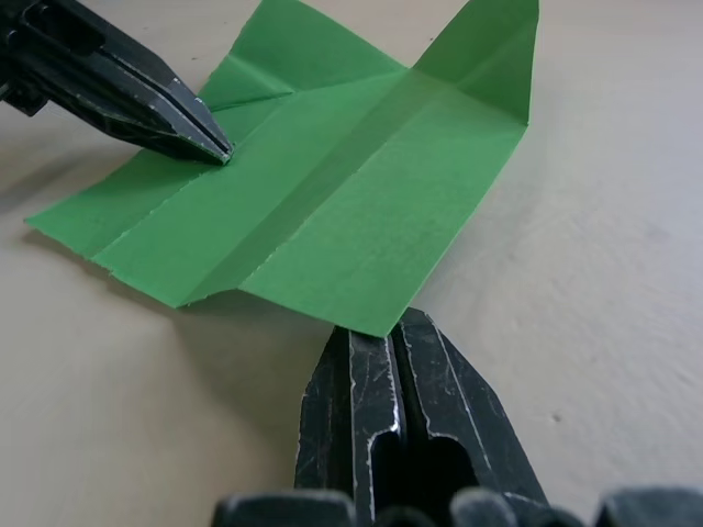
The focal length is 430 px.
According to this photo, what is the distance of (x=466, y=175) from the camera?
12.0cm

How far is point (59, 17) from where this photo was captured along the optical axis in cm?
13.9

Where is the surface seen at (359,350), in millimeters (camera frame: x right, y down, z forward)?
(1, 15, 72)

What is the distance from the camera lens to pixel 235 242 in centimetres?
13.3

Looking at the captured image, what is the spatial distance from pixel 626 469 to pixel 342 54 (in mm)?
175

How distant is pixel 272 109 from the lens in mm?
185

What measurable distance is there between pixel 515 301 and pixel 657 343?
32 mm

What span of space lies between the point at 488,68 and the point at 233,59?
4.26 inches

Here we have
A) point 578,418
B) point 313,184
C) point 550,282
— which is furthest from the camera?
point 313,184

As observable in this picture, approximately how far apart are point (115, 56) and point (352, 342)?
0.433 ft

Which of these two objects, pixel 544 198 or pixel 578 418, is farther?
pixel 544 198

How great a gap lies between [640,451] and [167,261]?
0.126 metres

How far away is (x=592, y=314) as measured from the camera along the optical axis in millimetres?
103

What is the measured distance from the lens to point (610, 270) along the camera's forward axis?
0.110 meters

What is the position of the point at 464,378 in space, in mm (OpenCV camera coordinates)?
(18, 19, 68)

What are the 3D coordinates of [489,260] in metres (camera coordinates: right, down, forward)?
(0.037, 0.000, 0.114)

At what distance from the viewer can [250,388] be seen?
0.103 meters

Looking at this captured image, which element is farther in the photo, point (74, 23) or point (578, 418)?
point (74, 23)

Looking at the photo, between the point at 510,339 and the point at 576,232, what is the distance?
4.2 centimetres

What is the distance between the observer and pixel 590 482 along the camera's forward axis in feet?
0.259

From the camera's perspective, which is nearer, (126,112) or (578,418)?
(578,418)

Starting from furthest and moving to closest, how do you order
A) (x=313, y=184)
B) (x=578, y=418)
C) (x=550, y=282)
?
(x=313, y=184) → (x=550, y=282) → (x=578, y=418)

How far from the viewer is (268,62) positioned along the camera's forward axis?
18.5 centimetres
